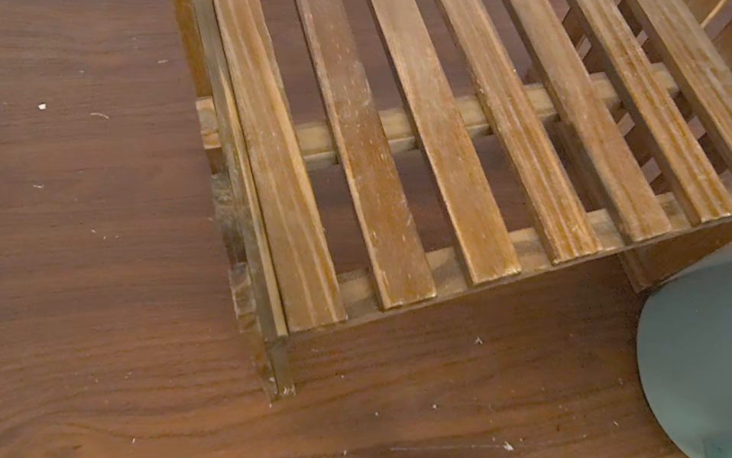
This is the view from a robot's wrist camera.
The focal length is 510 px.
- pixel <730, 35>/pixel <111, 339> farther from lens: Pixel <111, 339>
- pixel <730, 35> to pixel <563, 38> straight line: 10.0 centimeters
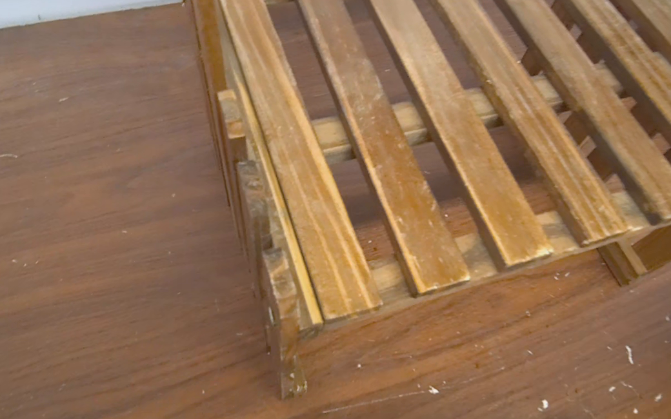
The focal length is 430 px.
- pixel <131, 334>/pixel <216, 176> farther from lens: Pixel <216, 176>
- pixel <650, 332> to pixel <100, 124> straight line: 50.2 centimeters
